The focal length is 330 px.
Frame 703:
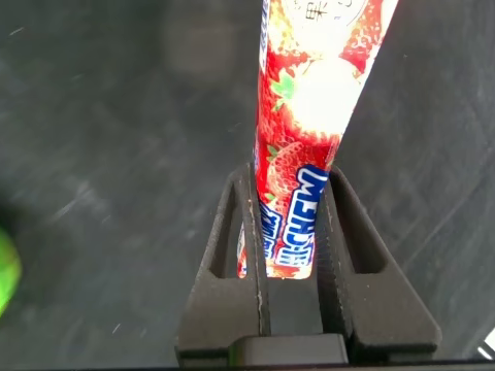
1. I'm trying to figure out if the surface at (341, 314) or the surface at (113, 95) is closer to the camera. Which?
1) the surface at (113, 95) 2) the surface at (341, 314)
2
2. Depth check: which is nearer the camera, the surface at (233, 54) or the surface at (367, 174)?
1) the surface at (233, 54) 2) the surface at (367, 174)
1
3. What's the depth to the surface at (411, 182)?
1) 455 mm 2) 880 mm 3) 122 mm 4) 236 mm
4
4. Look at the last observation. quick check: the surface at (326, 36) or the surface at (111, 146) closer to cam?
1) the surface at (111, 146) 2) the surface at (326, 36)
2
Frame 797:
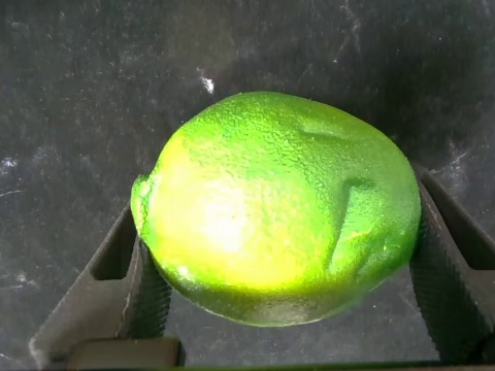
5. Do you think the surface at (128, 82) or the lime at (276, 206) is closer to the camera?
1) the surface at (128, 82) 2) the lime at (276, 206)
2
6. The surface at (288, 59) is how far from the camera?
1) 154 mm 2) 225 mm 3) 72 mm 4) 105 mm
4
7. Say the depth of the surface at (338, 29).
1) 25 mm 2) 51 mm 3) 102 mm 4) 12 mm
3
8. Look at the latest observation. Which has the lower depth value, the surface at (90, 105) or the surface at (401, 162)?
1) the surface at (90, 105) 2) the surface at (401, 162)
2
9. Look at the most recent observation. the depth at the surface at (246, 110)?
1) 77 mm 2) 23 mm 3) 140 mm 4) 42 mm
1
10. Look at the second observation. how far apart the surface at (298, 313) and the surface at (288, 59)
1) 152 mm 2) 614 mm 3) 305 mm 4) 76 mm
4
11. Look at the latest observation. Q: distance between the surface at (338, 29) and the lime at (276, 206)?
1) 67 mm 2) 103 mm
1
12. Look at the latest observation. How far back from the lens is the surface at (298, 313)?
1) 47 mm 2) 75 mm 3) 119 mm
2
